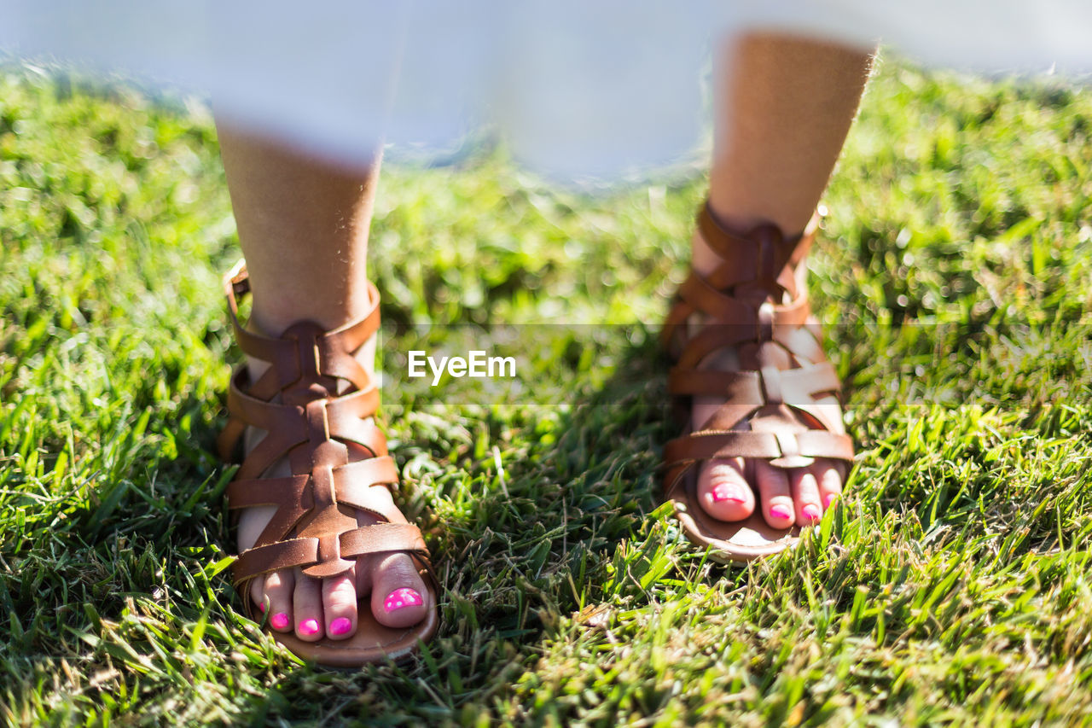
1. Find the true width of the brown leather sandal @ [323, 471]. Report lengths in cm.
8 cm
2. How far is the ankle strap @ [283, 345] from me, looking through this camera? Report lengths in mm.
522 mm
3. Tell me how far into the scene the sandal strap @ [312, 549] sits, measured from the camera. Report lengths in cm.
49 cm
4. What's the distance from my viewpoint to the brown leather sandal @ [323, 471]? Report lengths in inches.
20 in
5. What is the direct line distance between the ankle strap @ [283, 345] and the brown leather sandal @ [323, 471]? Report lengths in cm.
6 cm
